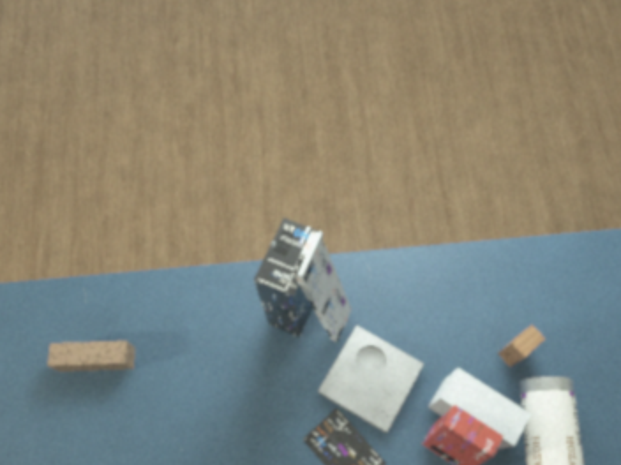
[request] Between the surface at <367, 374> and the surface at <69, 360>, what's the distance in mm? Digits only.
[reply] 342
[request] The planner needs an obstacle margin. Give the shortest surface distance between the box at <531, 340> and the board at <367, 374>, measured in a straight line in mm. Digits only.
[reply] 94
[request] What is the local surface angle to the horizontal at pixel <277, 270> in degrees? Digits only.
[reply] 0
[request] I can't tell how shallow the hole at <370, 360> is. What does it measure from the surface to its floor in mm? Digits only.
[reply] 9
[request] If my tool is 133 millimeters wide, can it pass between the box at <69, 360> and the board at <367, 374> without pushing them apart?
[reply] yes
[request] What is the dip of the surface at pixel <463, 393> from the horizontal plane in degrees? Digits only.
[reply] 0
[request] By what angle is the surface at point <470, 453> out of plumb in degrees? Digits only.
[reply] 11
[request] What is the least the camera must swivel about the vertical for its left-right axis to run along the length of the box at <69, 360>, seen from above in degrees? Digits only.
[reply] 1
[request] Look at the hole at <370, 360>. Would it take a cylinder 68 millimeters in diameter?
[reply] no
